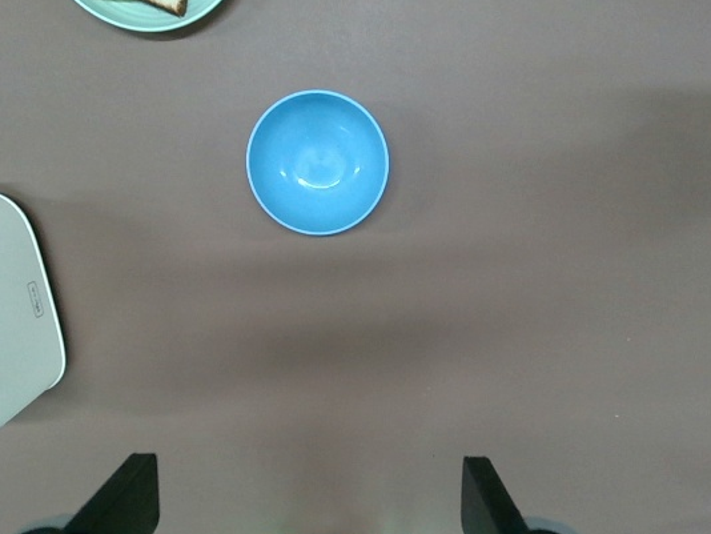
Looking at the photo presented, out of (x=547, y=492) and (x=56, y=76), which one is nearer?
(x=56, y=76)

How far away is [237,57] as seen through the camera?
0.512 m

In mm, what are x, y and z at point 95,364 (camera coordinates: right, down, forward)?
(-304, 114, 592)

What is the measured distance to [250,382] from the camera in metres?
0.602

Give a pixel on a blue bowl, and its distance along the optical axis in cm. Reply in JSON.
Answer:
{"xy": [317, 161], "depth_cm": 52.8}

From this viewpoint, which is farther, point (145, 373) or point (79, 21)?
point (145, 373)

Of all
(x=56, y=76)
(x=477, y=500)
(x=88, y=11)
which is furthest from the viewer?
(x=56, y=76)

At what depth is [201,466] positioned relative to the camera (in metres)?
0.631

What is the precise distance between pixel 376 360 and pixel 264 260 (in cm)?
17.2

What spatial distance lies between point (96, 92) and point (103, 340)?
272mm

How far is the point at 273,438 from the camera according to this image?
24.49 inches

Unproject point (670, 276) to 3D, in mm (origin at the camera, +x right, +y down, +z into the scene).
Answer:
(351, 11, 579)

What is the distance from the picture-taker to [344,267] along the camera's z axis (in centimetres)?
56.9

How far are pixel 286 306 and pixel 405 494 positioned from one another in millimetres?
287

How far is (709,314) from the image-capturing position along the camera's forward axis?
0.592 metres

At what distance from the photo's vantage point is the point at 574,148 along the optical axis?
0.541m

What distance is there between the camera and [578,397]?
0.616 meters

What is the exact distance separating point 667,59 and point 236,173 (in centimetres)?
45.2
